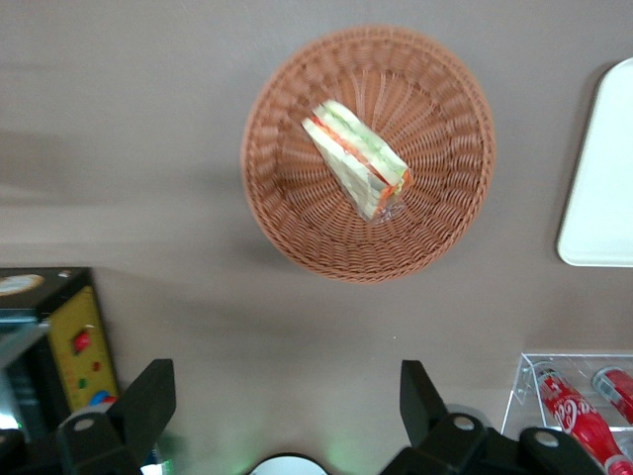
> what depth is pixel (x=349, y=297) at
About 56 centimetres.
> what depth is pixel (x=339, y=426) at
About 65 centimetres.
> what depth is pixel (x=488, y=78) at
About 46 centimetres.
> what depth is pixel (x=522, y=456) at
About 10 centimetres.
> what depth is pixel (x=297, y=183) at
About 49 centimetres.
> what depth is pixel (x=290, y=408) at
About 63 centimetres.
